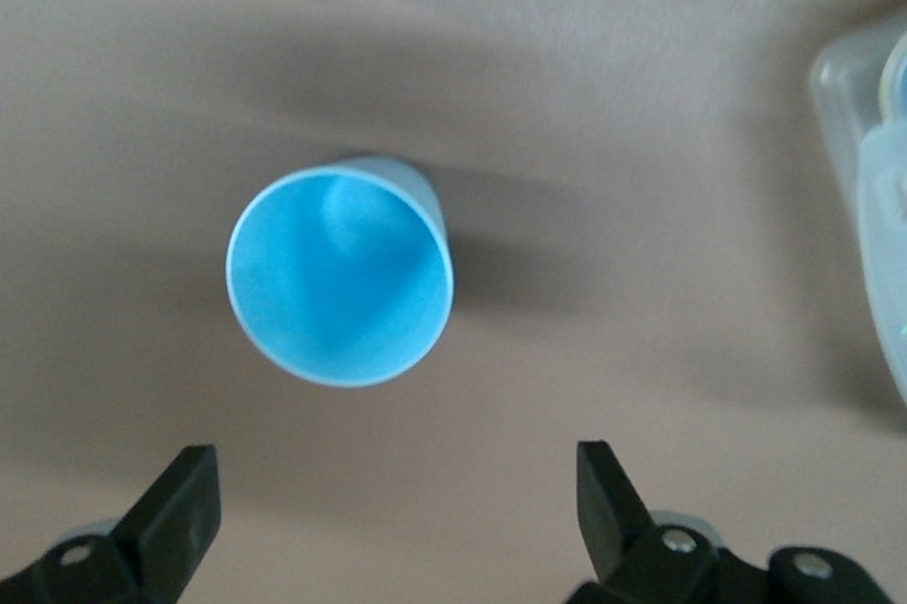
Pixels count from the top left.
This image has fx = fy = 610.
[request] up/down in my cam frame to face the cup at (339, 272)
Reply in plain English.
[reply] It's up.
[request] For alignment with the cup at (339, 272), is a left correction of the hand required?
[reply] Yes
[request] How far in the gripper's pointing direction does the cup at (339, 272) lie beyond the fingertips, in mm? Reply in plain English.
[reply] Close to 112 mm.
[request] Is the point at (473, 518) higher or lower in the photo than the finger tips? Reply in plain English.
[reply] In the photo, the point at (473, 518) appears lower than the finger tips.
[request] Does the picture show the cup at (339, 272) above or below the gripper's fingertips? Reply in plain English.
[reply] In the picture, the cup at (339, 272) is above the gripper's fingertips.
